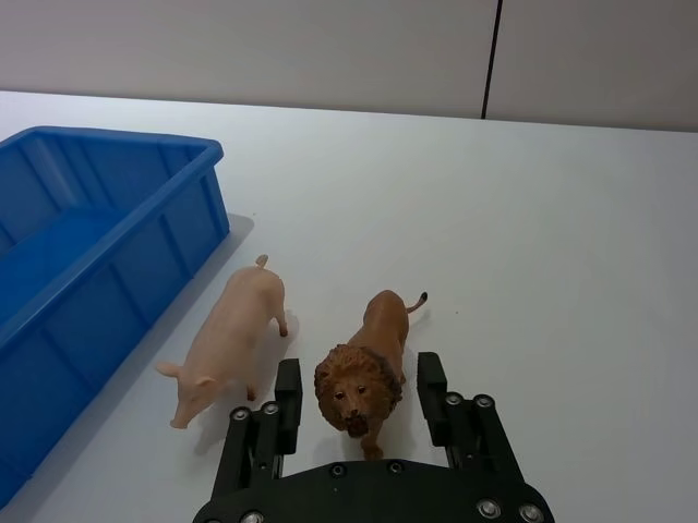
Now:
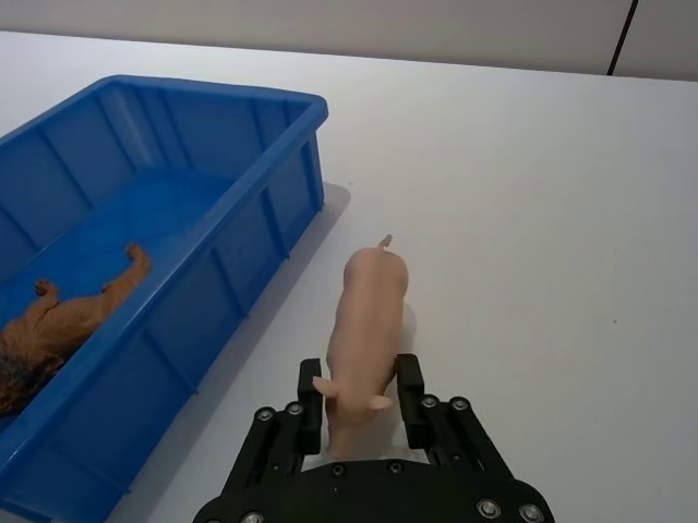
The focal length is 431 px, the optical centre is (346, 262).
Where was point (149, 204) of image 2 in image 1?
[71, 239]
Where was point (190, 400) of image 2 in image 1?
[95, 400]
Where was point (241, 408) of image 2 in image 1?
[140, 403]
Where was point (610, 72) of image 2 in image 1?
[483, 115]
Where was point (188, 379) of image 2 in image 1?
[91, 380]
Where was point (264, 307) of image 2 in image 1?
[168, 320]
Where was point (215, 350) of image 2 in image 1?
[120, 356]
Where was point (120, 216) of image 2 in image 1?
[42, 251]
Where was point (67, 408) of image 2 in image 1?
out of view
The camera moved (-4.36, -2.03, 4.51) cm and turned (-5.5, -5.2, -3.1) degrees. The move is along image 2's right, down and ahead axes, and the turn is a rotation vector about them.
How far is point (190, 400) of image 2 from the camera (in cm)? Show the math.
In image 1: (95, 400)
Lens distortion: small
Corrected for the turn = (95, 400) rotated by (5.5, 5.2, 3.1) degrees = (145, 339)
Disparity in y = 339 - 400 = -61 px
Pixels from centre = 339 - 262 = 77 px
Depth = (focal length · move down - pixels from centre · move ahead) / disparity = (431 · (-2.03) - 77 · 4.51) / (-61) = (-874.93 - 347.27) / (-61) = -1222.2 / (-61) = 20.0 cm
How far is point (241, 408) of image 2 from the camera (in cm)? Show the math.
In image 1: (140, 403)
Lens distortion: small
Corrected for the turn = (140, 403) rotated by (5.5, 5.2, 3.1) degrees = (185, 345)
Disparity in y = 345 - 408 = -63 px
Pixels from centre = 345 - 262 = 83 px
Depth = (focal length · move down - pixels from centre · move ahead) / disparity = (431 · (-2.03) - 83 · 4.51) / (-63) = (-874.93 - 374.33) / (-63) = -1249.26 / (-63) = 19.8 cm
